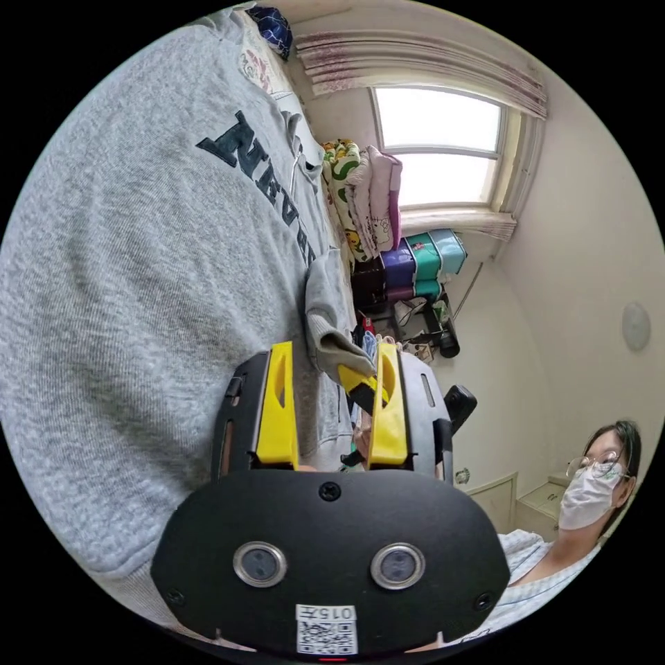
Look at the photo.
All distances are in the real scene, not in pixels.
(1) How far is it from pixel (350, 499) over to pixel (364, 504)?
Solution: 0.004 m
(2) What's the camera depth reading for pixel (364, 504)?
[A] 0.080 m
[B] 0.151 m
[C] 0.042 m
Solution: [C]
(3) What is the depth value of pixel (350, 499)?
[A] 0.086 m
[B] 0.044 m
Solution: [B]
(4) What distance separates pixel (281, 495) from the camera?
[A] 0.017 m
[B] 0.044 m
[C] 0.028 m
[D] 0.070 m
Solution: [B]
